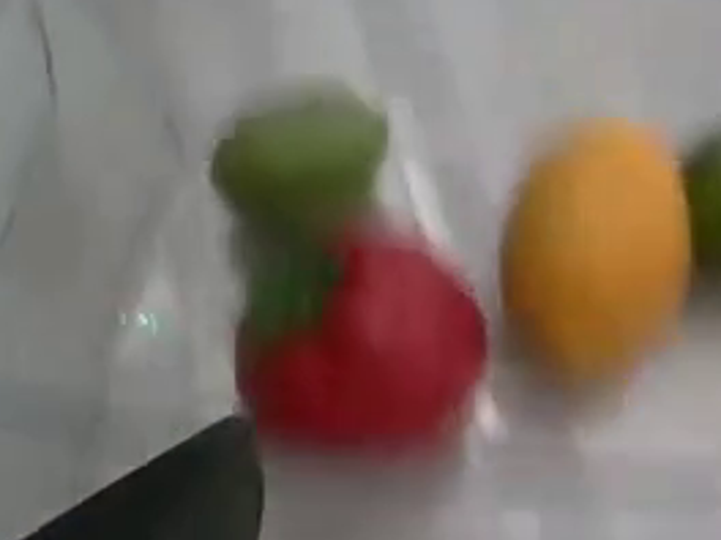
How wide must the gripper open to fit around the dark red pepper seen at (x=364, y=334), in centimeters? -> Approx. 6.5 centimeters
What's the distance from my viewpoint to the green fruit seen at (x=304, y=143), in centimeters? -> Approx. 27.6 centimeters
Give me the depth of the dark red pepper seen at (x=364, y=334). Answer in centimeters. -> Approx. 22.2 centimeters
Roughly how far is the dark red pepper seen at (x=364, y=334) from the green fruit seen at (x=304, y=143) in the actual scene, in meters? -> Approx. 0.082 meters
